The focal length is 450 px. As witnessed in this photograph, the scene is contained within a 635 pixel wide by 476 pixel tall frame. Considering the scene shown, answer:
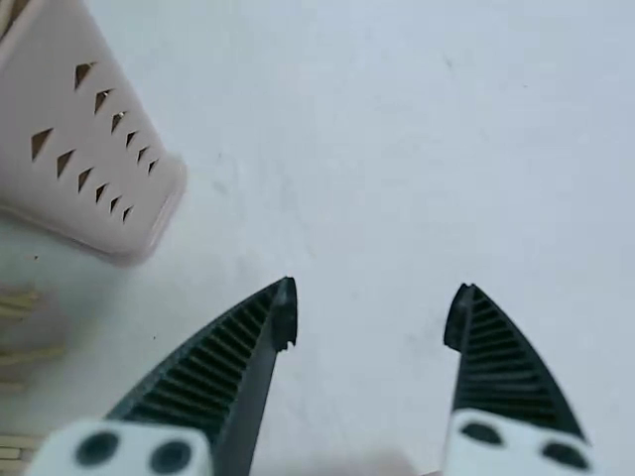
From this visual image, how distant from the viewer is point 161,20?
0.30 meters

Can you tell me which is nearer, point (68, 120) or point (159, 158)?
point (68, 120)

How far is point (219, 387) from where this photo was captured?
91mm

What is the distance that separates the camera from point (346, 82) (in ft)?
0.99

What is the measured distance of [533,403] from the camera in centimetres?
8.4

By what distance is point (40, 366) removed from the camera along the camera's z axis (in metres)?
0.24

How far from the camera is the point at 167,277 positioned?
0.855 feet

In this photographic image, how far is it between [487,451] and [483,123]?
26.9cm

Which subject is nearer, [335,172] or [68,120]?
[68,120]

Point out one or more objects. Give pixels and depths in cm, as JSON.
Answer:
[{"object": "basket", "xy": [80, 149], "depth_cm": 16.3}, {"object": "bare table", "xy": [446, 130], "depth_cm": 30.0}]

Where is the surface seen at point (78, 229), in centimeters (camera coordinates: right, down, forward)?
(-10.7, -0.4, 19.4)

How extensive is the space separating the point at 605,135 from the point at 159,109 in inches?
11.79

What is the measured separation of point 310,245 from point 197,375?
18.1 cm

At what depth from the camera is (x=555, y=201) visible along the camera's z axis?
29.2 cm

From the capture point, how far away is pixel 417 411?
0.829ft

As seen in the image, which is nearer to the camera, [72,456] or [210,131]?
[72,456]

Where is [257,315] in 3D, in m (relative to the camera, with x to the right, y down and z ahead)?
(-0.018, 0.020, 0.118)

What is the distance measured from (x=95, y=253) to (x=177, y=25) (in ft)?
0.54
